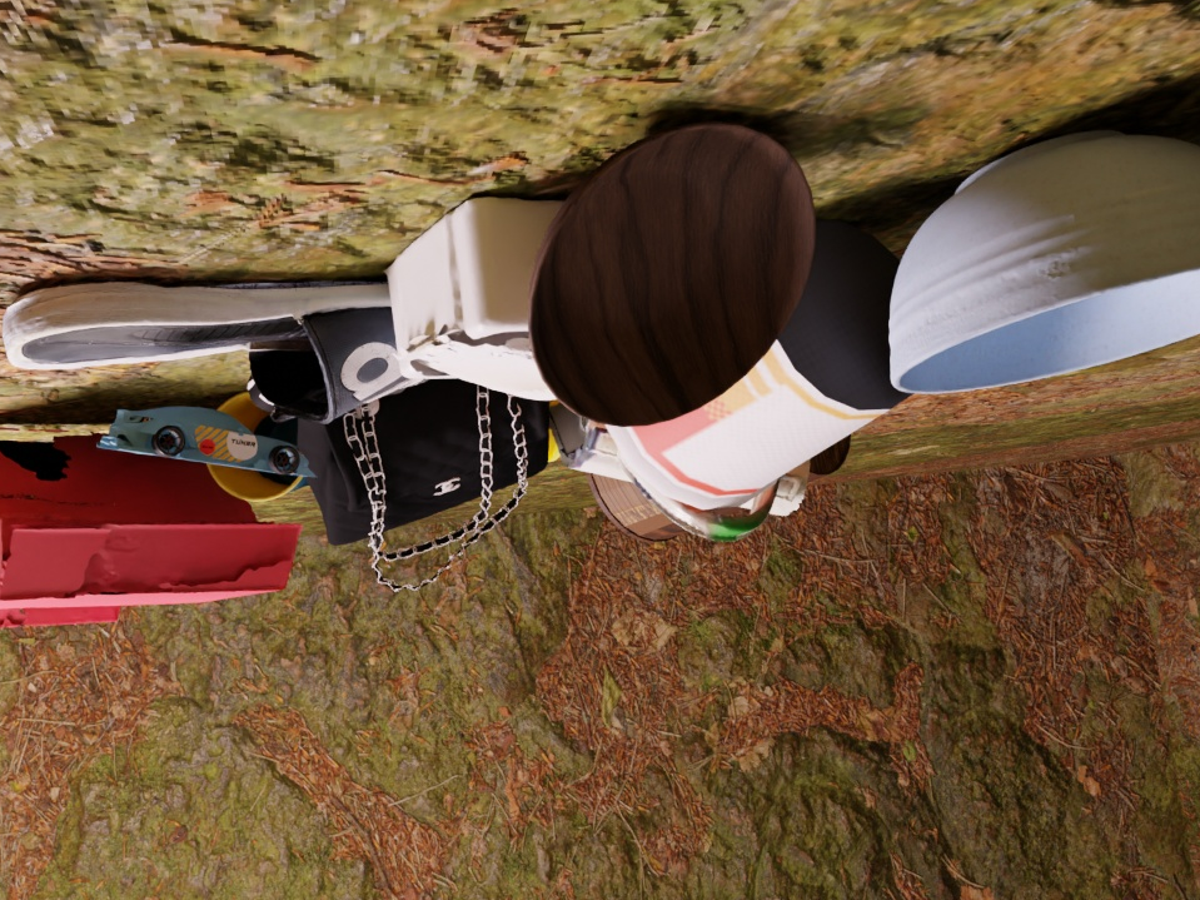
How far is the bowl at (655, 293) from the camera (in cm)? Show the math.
Edge pixels: (674, 129), (674, 418)
Real size ≈ 10.8 cm
Size in the image = 418 - 129 = 289 px
Focal length ≈ 1150 px
Distance from the camera = focal length × real size / size in the image = 1150 × 10.8 / 289 = 43.0 cm
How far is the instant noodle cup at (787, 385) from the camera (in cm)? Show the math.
Edge pixels: (650, 491), (892, 253)
Real size ≈ 16.9 cm
Size in the image = √((892 - 650)² + (491 - 253)²) = 339 px
Distance from the camera = focal length × real size / size in the image = 1150 × 16.9 / 339 = 57.3 cm
